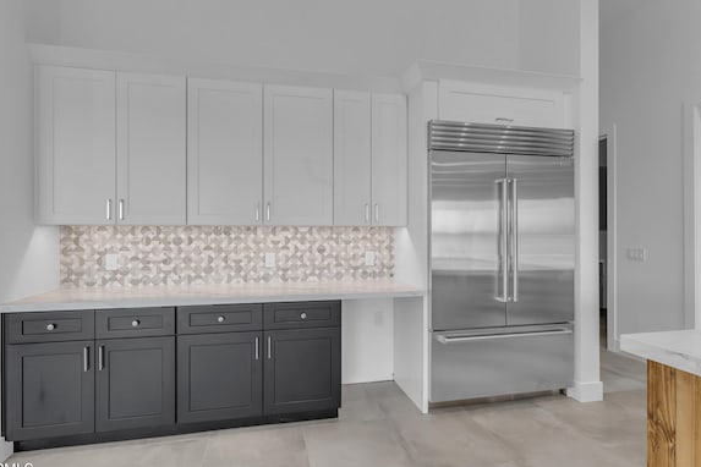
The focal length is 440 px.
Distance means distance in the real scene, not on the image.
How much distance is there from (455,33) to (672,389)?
3.42 meters

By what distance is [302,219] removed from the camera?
3.20m

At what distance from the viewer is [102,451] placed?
2.53 metres

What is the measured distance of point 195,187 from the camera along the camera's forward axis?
9.90ft

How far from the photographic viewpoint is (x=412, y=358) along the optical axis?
334cm

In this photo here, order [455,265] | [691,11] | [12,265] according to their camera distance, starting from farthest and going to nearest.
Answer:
[691,11], [455,265], [12,265]

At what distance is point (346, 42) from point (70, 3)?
2.08 meters

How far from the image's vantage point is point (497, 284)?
3.24 m

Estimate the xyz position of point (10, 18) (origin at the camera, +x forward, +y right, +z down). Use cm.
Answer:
(252, -197, -125)

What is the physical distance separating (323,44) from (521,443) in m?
3.23

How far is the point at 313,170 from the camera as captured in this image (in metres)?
3.23

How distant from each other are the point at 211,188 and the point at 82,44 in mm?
1463

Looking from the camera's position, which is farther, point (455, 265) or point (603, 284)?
point (603, 284)

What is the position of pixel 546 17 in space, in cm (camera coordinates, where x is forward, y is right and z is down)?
(375, 163, -180)

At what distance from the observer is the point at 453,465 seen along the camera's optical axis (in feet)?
7.99

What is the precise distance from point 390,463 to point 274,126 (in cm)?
227

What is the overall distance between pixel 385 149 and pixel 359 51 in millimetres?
988

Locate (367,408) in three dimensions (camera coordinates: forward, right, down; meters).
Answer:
(3.20, 0.12, 1.26)

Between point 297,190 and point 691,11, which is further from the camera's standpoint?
point 691,11

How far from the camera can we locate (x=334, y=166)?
327cm

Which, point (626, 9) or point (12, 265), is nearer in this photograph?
point (12, 265)

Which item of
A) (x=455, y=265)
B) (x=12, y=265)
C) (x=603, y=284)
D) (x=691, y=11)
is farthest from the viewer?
(x=603, y=284)

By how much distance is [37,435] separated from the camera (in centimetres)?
248
